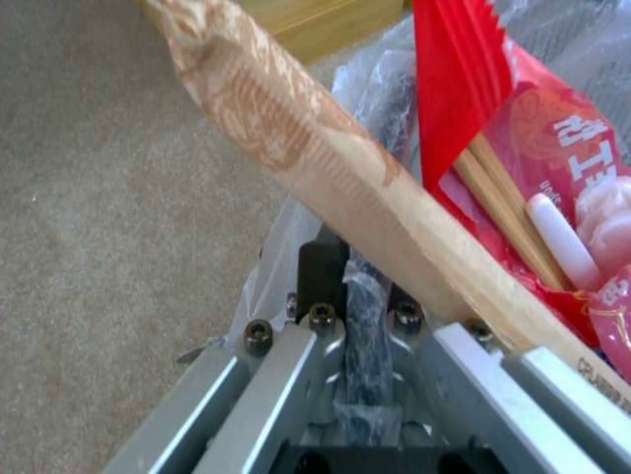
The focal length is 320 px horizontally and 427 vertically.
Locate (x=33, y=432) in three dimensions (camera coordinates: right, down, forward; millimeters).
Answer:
(-313, 162, 353)

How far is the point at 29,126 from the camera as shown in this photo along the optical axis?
532mm

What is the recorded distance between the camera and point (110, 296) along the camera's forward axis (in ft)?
1.428

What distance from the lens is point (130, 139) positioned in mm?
561

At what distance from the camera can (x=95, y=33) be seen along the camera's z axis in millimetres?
629

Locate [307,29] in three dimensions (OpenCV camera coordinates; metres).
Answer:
(-0.013, -0.331, 0.672)

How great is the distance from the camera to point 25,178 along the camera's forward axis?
488mm

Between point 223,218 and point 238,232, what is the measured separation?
0.102ft

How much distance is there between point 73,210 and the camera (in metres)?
0.478

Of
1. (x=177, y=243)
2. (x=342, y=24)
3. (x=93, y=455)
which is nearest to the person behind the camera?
(x=93, y=455)

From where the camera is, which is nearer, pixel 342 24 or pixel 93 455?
pixel 93 455

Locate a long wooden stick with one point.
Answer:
[369,197]

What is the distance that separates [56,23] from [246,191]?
49.3cm

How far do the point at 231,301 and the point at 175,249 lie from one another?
10.9 cm

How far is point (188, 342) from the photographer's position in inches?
16.76

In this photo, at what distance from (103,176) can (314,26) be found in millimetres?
464

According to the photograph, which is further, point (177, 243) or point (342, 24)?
point (342, 24)

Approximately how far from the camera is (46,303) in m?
0.415
